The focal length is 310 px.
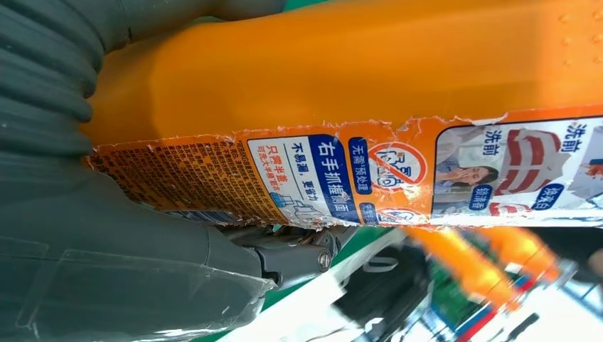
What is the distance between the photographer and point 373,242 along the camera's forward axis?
749mm

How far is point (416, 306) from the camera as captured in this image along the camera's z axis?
2.409ft

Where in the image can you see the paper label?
(399, 171)

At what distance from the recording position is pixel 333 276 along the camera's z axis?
2.372 ft
